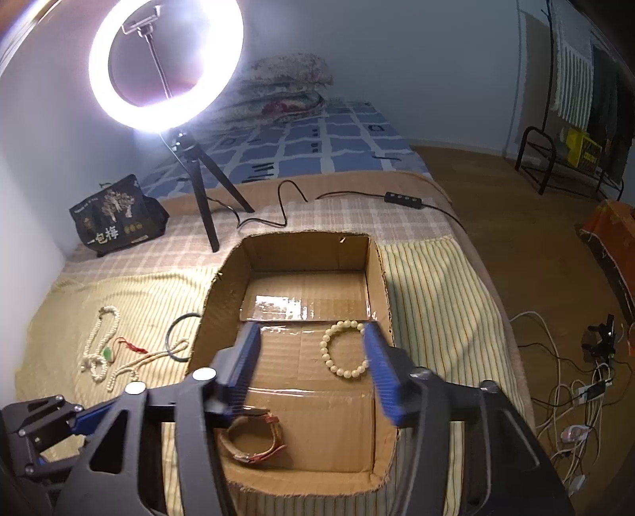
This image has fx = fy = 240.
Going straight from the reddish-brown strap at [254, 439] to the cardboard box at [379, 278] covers 0.204 m.
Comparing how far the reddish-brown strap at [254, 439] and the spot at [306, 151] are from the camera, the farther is the spot at [306, 151].
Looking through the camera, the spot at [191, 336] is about 0.279 m away.
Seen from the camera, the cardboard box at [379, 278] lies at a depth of 0.240 m.
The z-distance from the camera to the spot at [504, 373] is 0.192 m.
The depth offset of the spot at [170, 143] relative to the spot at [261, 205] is -0.152 m.
